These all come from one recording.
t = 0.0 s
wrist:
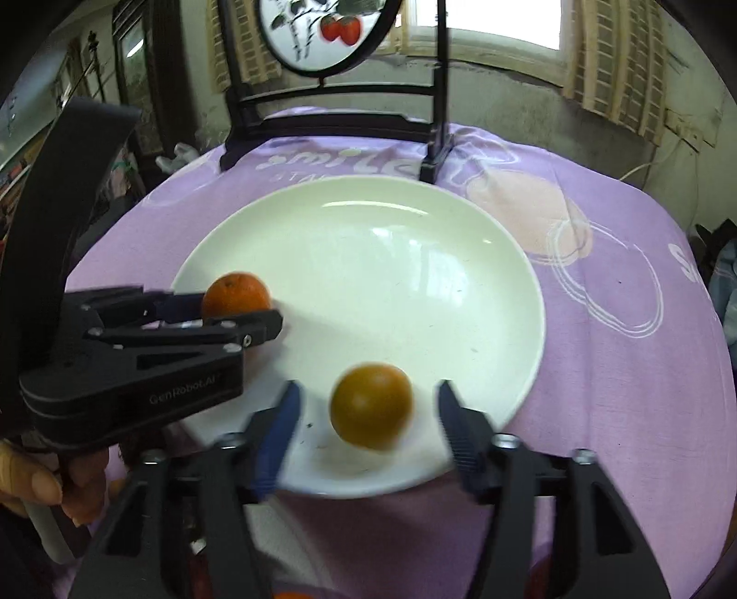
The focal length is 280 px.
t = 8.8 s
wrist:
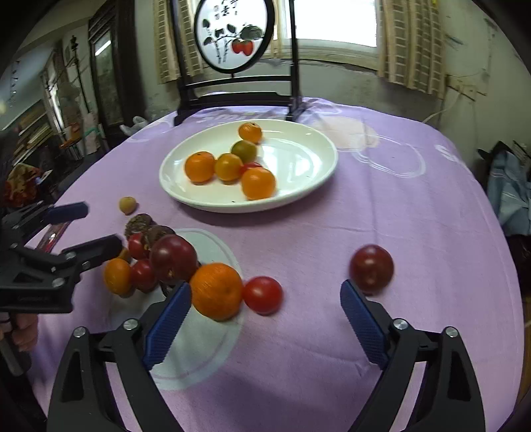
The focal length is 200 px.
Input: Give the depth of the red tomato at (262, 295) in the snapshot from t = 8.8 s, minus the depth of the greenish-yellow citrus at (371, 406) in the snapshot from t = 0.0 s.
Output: 3cm
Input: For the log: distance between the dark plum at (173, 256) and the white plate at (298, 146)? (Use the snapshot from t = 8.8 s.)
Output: approximately 27cm
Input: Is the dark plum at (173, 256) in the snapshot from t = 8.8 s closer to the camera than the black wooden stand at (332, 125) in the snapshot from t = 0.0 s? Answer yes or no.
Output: yes
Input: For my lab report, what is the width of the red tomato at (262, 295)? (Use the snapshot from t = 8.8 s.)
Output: approximately 3cm
